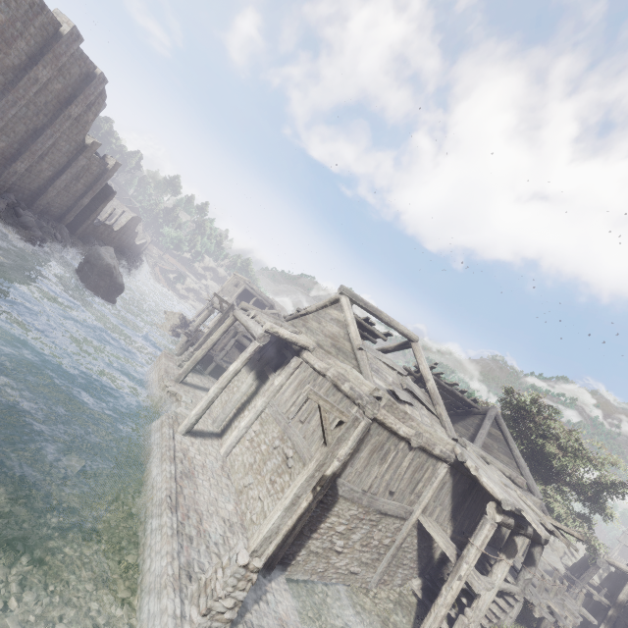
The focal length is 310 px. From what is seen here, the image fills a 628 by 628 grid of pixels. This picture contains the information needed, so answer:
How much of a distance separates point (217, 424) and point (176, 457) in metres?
4.17

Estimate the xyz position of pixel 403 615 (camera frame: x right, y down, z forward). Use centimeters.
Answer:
(310, 1041, 1084)

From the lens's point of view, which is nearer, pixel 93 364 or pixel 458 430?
pixel 93 364

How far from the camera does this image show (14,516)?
6641mm

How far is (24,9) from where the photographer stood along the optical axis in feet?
57.9

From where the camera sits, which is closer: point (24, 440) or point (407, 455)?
point (24, 440)

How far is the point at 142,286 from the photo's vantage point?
4872cm

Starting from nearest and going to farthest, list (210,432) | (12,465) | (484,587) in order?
(12,465), (484,587), (210,432)

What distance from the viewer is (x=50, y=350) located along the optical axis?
1366 centimetres

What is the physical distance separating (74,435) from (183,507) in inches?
175

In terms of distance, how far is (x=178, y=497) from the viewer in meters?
8.96

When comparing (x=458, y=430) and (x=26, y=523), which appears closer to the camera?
(x=26, y=523)

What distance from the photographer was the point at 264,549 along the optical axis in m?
6.56

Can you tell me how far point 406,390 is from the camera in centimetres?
1151

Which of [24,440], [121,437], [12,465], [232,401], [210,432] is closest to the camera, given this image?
[12,465]

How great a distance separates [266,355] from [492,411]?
582 inches

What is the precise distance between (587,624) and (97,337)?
42794 millimetres

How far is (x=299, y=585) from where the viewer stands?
9.84 m

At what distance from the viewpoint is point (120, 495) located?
29.6ft

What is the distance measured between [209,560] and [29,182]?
3314cm

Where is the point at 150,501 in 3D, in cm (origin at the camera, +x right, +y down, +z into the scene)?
(-463, 533, 890)

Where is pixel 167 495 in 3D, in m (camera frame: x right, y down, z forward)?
(-4.00, 4.94, 8.57)

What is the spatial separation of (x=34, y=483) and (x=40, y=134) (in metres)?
27.6
